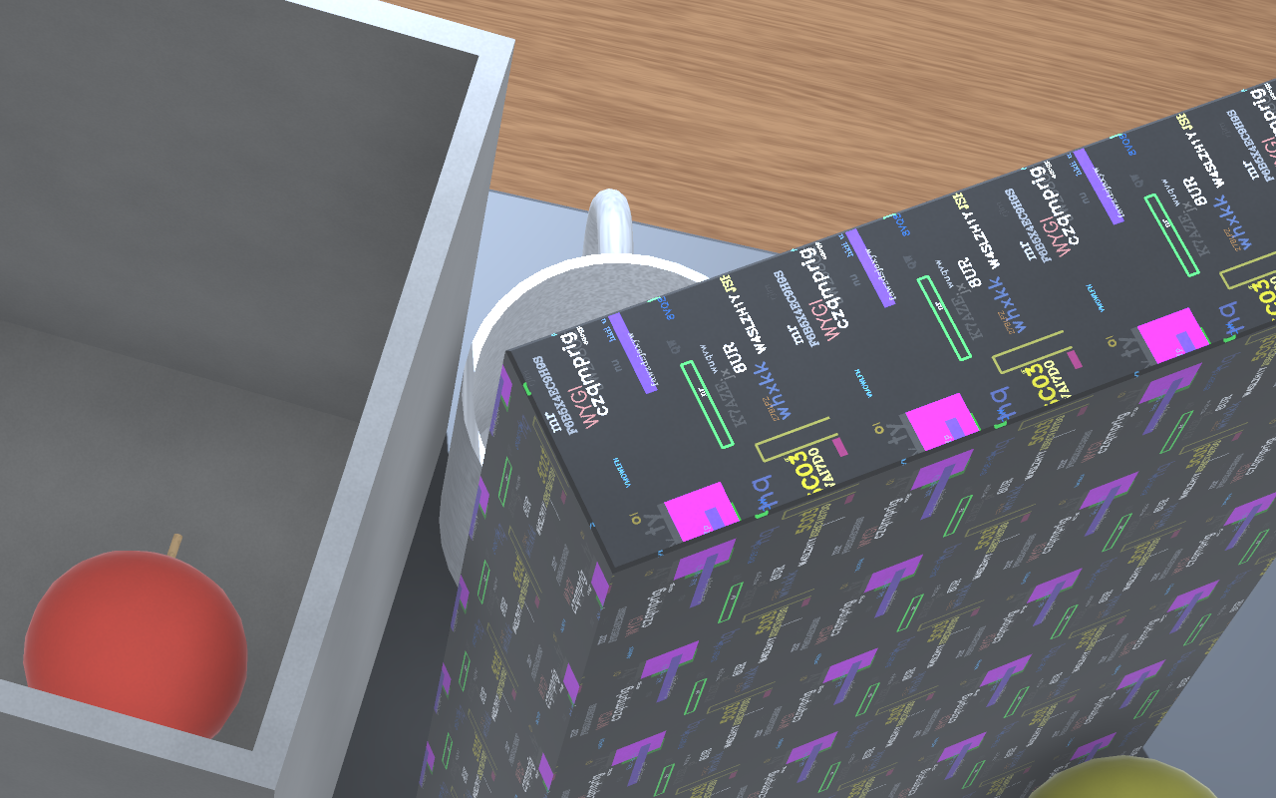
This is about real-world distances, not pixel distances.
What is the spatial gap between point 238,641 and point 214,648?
0.01 meters

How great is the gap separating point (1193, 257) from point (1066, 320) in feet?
0.11

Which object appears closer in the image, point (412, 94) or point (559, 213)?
point (412, 94)

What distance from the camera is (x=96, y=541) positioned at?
1046 millimetres

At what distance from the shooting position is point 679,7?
2.03 metres

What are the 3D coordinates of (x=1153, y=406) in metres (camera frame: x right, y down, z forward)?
(0.109, 0.002, 0.774)

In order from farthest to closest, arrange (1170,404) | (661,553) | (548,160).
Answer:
(548,160), (1170,404), (661,553)

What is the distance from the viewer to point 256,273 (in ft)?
3.30

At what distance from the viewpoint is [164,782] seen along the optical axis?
0.81m

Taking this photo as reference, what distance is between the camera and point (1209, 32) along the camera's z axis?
2.07 m

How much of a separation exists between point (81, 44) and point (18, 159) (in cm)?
7.1

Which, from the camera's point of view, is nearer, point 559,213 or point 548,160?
point 559,213

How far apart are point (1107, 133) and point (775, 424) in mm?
1322

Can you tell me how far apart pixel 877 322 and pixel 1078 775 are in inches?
11.23

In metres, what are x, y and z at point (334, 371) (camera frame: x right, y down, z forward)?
(-0.087, -0.008, 1.047)

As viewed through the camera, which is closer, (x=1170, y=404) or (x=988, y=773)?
(x=1170, y=404)

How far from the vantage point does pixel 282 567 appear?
41.32 inches

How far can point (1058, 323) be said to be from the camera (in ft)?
2.48

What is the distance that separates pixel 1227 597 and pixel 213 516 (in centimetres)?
29.7

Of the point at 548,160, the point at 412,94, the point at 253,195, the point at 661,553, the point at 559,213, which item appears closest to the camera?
the point at 661,553

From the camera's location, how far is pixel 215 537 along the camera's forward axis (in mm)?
1051

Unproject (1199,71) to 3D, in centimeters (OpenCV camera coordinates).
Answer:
(31.6, -18.4, 205.4)

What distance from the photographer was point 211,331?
104.5cm
